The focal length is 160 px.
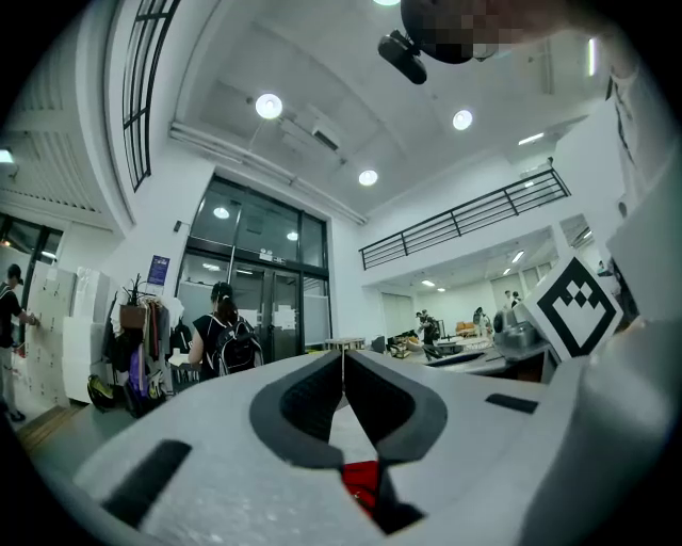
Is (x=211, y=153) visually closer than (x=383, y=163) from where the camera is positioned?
Yes

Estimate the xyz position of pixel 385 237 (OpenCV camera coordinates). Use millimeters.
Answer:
(1404, -1145, 5035)

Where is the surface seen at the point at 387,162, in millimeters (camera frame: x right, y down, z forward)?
(1346, -3250, 4122)

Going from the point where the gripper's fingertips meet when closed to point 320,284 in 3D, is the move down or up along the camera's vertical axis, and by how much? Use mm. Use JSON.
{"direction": "down", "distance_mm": 268}

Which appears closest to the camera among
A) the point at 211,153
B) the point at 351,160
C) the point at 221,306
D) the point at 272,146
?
the point at 221,306

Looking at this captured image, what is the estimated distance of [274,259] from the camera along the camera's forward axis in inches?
138.42

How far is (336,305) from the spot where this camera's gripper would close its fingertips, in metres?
4.142

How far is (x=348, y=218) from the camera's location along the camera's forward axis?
18.160ft

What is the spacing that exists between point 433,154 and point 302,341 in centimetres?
621.6

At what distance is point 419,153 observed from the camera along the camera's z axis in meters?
3.775

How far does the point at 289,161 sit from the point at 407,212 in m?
3.804

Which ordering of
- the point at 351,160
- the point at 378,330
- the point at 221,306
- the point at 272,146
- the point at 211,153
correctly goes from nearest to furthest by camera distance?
the point at 221,306 < the point at 211,153 < the point at 272,146 < the point at 351,160 < the point at 378,330

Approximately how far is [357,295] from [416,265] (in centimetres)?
193.2

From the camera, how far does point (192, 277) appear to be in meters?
2.265

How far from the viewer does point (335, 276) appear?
4.390m

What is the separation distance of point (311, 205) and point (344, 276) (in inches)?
91.29

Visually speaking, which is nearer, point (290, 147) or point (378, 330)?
point (290, 147)

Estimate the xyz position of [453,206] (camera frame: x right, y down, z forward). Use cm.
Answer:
(303.3, -180.6, 368.8)

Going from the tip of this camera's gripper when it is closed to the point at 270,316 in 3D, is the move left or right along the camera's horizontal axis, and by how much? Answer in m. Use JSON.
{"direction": "left", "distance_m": 1.506}

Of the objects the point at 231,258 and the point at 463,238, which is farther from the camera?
the point at 463,238

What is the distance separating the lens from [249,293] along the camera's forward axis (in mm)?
2982

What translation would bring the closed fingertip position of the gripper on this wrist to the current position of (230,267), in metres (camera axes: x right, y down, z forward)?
(-2.171, -0.163, 2.678)

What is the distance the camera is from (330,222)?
4989 millimetres

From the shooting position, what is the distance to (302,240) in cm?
436.9

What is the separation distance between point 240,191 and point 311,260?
260.7cm

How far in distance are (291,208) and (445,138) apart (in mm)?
4859

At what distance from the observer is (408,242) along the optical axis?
4.428 metres
